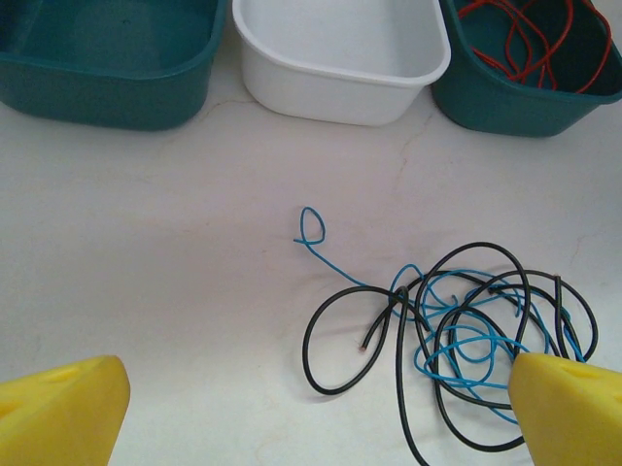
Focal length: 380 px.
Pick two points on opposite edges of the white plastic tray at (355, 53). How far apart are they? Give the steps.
True span ≈ 14.9 cm
Opposite edges: (243, 62), (448, 62)
Span in pixels = 448 - 243 = 205 px
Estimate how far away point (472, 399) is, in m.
0.23
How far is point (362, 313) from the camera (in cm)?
25.2
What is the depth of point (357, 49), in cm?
35.8
